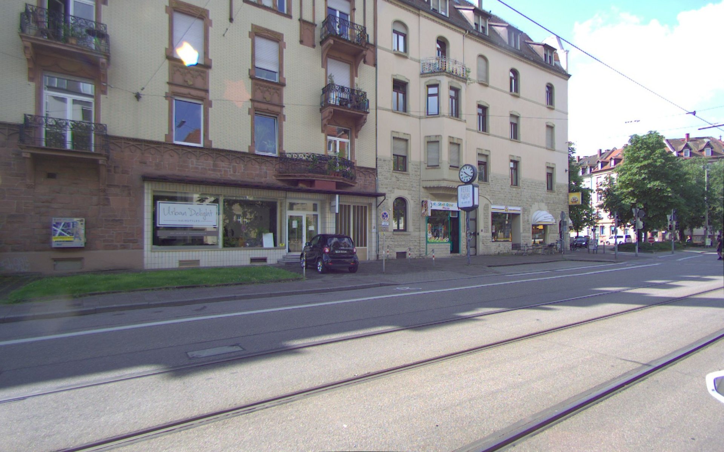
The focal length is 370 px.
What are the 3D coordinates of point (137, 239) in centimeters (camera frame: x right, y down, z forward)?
(-906, 42, 1482)

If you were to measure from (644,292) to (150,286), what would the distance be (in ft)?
42.7

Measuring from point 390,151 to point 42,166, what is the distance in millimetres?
15990

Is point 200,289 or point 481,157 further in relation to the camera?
point 481,157

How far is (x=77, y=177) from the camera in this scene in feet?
45.3

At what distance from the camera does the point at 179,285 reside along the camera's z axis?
10.5 meters

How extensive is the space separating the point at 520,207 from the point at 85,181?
27521 mm

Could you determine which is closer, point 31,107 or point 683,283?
point 683,283

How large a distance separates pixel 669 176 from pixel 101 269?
53.9 m

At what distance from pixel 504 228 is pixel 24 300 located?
29417 mm

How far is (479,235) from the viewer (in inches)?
1044

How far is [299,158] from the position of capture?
18633 mm

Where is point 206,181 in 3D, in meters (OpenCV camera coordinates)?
(-6.84, -1.97, 16.04)

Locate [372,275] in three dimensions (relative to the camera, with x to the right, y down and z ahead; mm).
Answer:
(287, 1697, 14055)

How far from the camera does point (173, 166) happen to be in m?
15.5

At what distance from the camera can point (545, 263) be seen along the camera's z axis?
21.2m

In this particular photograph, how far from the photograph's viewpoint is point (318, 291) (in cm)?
1038

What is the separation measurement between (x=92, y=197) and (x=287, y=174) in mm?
7797

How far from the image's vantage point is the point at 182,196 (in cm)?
1806

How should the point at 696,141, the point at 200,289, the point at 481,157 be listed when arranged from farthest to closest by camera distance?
1. the point at 696,141
2. the point at 481,157
3. the point at 200,289

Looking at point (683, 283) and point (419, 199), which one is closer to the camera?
point (683, 283)

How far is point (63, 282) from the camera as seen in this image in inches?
384

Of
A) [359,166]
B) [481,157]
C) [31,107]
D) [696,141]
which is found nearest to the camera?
[31,107]
